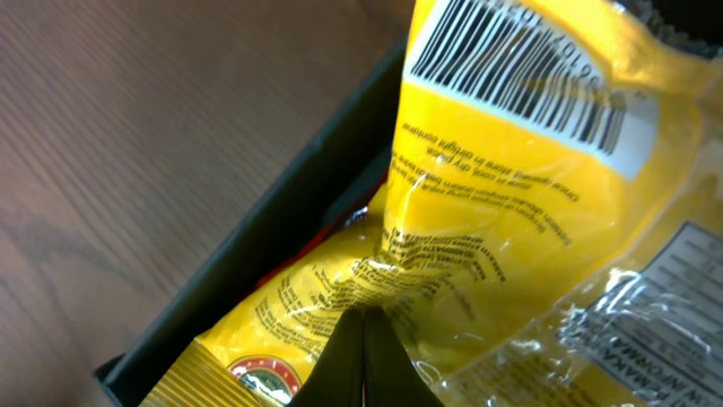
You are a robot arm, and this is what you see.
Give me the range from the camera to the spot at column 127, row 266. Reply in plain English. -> In this image, the depth of the spot at column 127, row 266 is roughly 19.8 cm.
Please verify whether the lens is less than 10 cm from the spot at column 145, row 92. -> nope
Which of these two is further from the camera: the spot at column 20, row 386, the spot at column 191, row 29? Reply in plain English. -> Between the spot at column 20, row 386 and the spot at column 191, row 29, the more distant from the lens is the spot at column 20, row 386.
